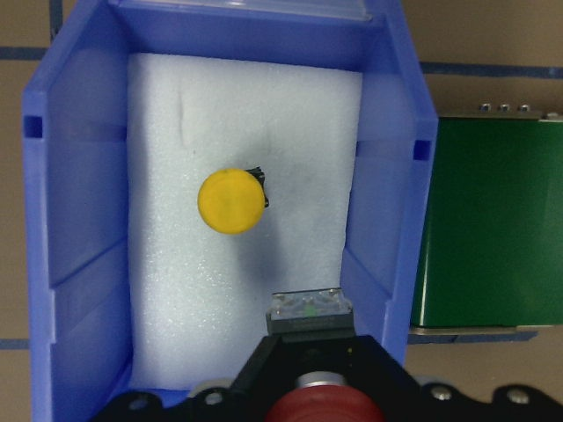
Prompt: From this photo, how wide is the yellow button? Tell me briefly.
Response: Around 0.037 m, I'd say.

